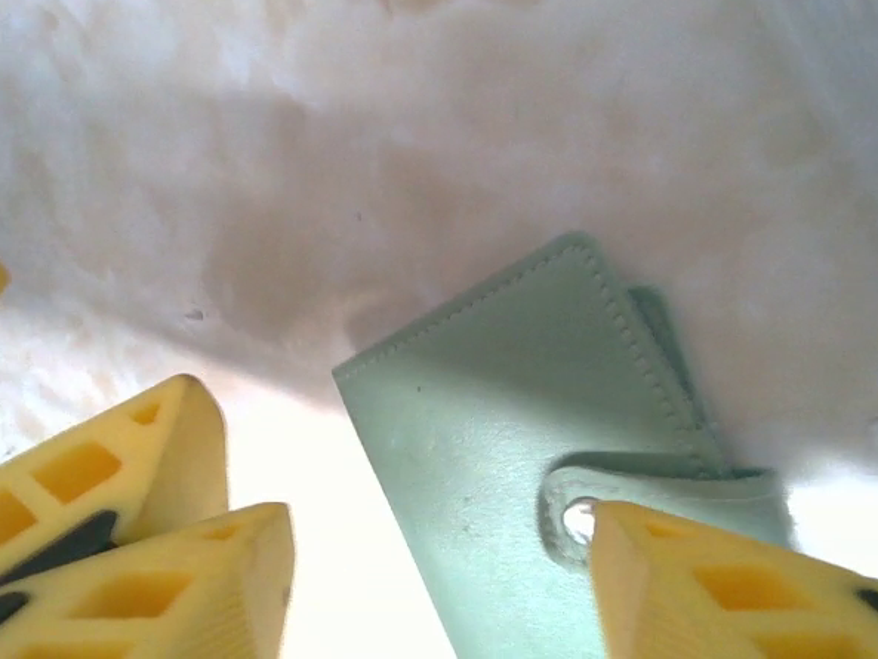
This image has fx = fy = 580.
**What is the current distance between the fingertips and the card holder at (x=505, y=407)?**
42 millimetres.

